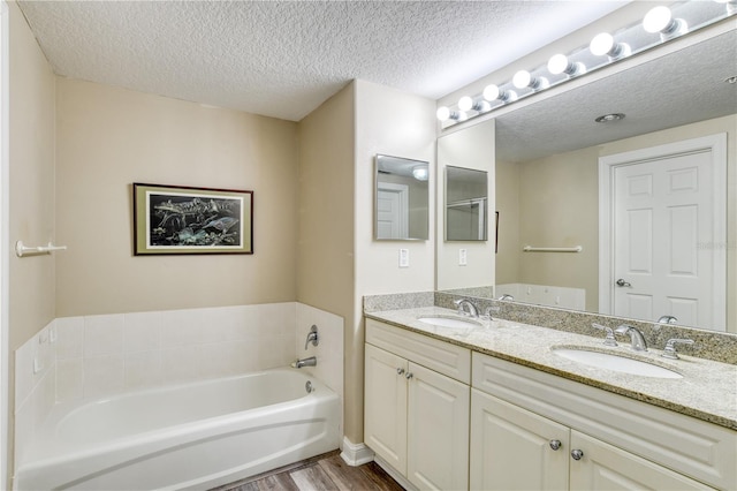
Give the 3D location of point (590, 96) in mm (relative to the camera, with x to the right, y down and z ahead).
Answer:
(1072, -721, 1778)

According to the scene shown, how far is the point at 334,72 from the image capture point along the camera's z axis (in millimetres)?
2164

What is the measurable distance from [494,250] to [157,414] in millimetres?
2448

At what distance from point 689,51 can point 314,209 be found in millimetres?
2172

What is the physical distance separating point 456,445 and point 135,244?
2283 mm

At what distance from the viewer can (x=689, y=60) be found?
4.83ft

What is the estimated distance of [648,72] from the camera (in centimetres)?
158

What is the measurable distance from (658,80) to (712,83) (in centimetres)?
19

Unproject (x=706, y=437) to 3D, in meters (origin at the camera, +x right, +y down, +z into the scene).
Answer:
(0.87, 0.49, 0.94)

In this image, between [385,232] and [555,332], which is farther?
[385,232]

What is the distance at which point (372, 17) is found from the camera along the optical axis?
65.5 inches

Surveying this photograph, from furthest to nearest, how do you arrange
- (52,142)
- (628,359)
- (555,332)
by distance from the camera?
1. (52,142)
2. (555,332)
3. (628,359)

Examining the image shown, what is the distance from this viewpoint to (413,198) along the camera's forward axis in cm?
247

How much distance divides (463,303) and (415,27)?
1532 millimetres

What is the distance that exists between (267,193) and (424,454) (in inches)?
82.9

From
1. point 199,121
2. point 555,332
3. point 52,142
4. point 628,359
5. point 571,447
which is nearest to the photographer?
point 571,447

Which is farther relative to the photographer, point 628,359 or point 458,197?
point 458,197

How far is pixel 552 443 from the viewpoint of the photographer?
127 centimetres

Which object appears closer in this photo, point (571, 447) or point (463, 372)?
point (571, 447)

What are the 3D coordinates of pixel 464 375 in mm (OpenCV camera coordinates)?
(425, 573, 1626)

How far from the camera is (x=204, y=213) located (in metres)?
2.66

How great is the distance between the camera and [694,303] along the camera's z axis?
1445 millimetres

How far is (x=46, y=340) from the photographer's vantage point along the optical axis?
80.9 inches
